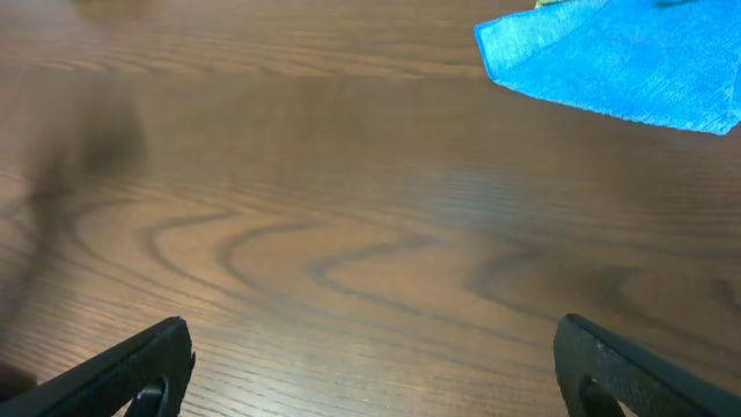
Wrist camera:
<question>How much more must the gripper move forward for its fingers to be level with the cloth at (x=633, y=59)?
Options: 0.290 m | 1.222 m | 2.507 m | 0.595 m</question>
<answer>0.290 m</answer>
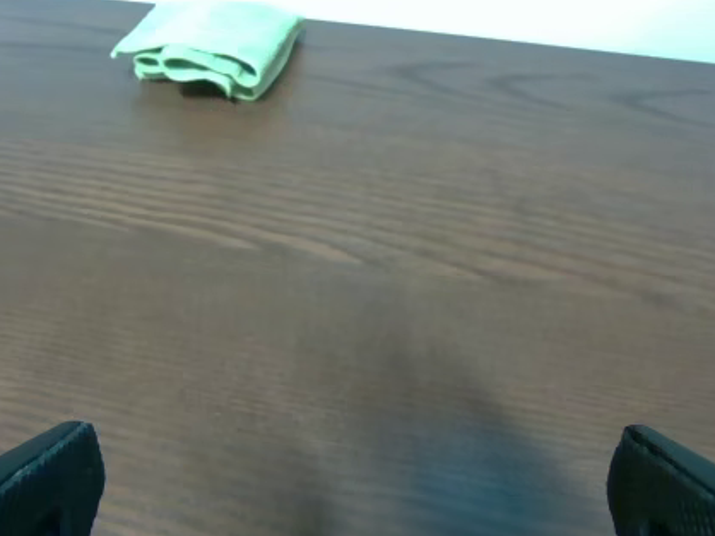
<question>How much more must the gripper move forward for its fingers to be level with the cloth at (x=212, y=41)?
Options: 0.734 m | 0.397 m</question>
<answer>0.397 m</answer>
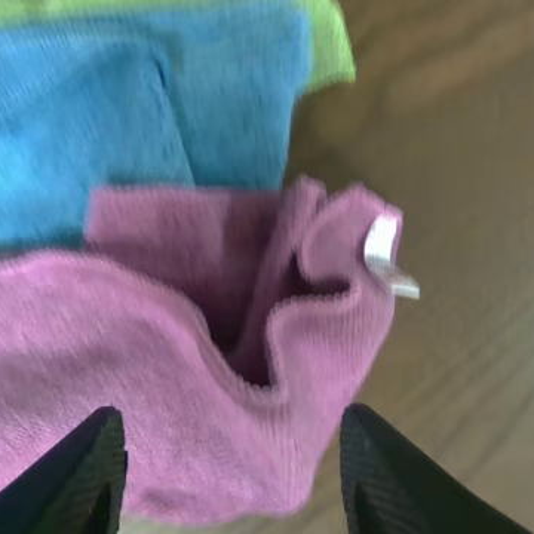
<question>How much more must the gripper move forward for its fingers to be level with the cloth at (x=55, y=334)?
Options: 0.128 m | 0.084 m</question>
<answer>0.084 m</answer>
